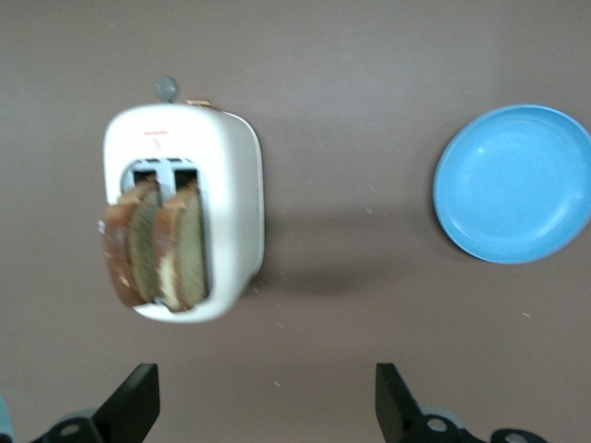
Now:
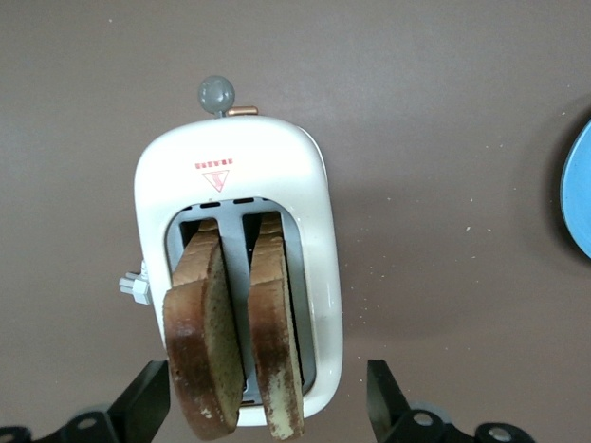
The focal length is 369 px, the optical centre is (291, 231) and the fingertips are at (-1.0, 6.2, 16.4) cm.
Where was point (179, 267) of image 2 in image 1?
[124, 196]
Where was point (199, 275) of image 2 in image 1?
[134, 200]
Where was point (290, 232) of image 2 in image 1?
[203, 184]
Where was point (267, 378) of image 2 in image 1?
[161, 260]
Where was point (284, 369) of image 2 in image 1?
[172, 257]
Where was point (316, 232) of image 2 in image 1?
[219, 186]
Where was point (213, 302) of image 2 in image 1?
[141, 219]
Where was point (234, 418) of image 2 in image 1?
[148, 297]
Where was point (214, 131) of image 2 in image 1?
[159, 111]
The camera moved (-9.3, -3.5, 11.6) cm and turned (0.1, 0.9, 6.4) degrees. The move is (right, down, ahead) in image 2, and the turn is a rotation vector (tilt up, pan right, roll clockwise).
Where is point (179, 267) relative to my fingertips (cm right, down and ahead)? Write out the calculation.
Same point in image 1: (124, 196)
Lens distortion: small
Corrected for the turn = (124, 196) rotated by (-0.1, -0.9, -6.4) degrees = (114, 216)
Parallax in x = 114 - 179 = -65 px
Pixels from centre = 114 - 291 = -177 px
Depth = (focal length · move right - pixels from centre · move ahead) / parallax = (369 · (-9.3) - (-177) · 11.6) / (-65) = (-3431.7 - (-2053.2)) / (-65) = -1378.5 / (-65) = 21.2 cm
Right of the camera = (x - centre x) · depth / focal length = (179 - 291) · 21.2 / 369 = -6.4 cm
Down from the camera = (y - centre y) · depth / focal length = (267 - 231) · 21.2 / 369 = 2.1 cm
Offset = (right, down, depth) - fingertips = (-6.4, 2.1, 21.2) - (-1.0, 6.2, 16.4) = (-5.4, -4.1, 4.8) cm
Would closing now pinch that exact spot? no
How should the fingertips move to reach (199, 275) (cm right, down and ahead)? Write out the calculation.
Same point in image 1: (134, 200)
Lens distortion: small
Corrected for the turn = (134, 200) rotated by (-0.1, -0.9, -6.4) degrees = (125, 219)
Parallax in x = 125 - 199 = -74 px
Pixels from centre = 125 - 291 = -166 px
Depth = (focal length · move right - pixels from centre · move ahead) / parallax = (369 · (-9.3) - (-166) · 11.6) / (-74) = (-3431.7 - (-1925.6)) / (-74) = -1506.1 / (-74) = 20.4 cm
Right of the camera = (x - centre x) · depth / focal length = (199 - 291) · 20.4 / 369 = -5.1 cm
Down from the camera = (y - centre y) · depth / focal length = (275 - 231) · 20.4 / 369 = 2.4 cm
Offset = (right, down, depth) - fingertips = (-5.1, 2.4, 20.4) - (-1.0, 6.2, 16.4) = (-4.1, -3.8, 4.0) cm
Would closing now pinch that exact spot? no
